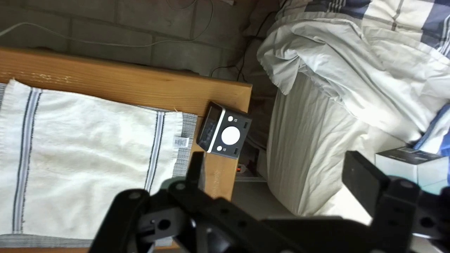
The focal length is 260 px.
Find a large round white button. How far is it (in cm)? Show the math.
Pixel: (230, 134)
Edge pixels: (230, 126), (230, 144)
Span in the image = 144 - 126 = 18 px
Real span: about 3.9 cm
Depth = focal length * real span / span in the image = 260 * 3.9 / 18 = 56.3 cm
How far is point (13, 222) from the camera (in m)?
0.50
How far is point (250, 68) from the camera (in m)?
1.09
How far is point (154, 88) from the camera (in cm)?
52.6
